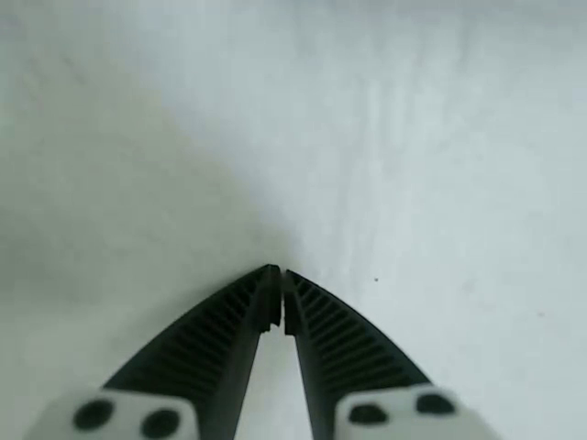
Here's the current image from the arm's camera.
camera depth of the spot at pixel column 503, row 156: 0.122m
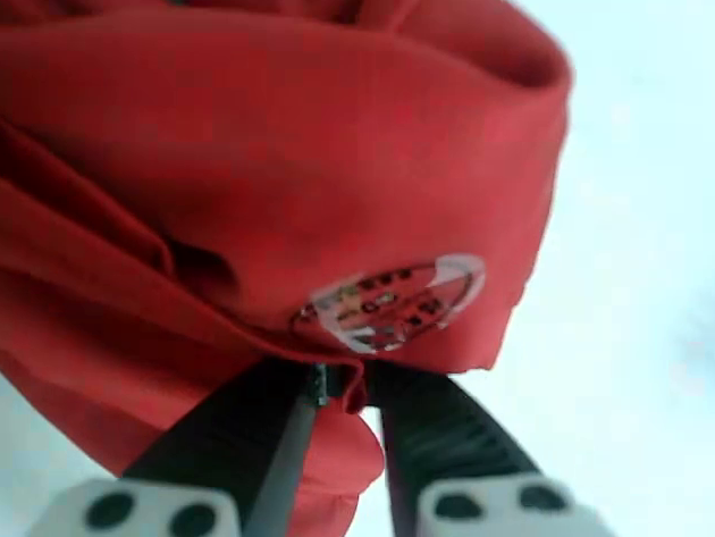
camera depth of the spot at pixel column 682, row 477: 0.174m
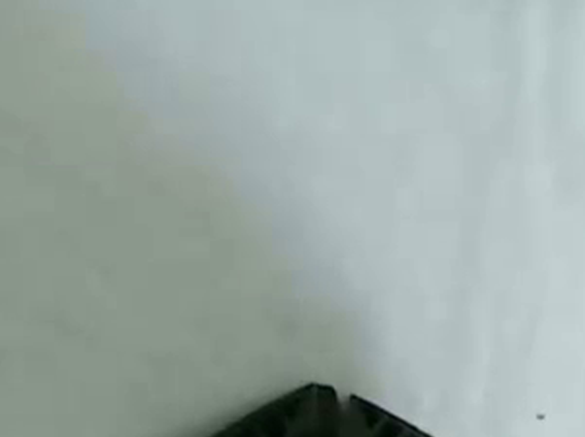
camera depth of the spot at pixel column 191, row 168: 0.121m
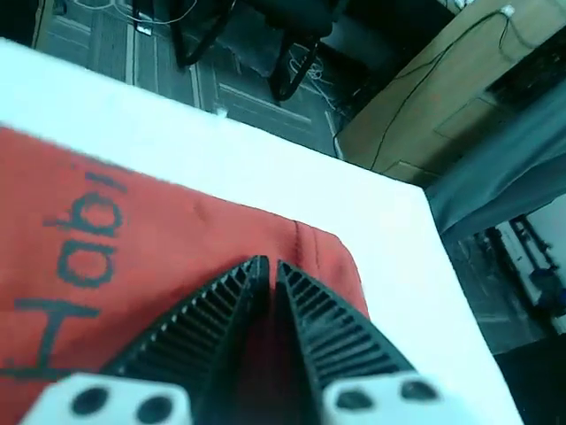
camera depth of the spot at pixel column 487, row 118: 1.401m
